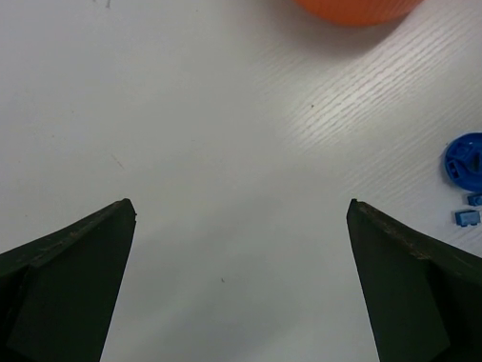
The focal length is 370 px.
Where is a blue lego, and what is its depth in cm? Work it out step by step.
Position in the image: (473, 157)
Endpoints: (473, 133), (473, 191)
Size in the image = 191 - 133 = 58 px
Real size ≈ 4.7 cm
Distance from the camera = focal length × real size / size in the image = 370 × 4.7 / 58 = 30.0 cm
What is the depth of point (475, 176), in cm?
29.0
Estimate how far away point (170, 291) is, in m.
0.315
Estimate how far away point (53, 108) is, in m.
0.325
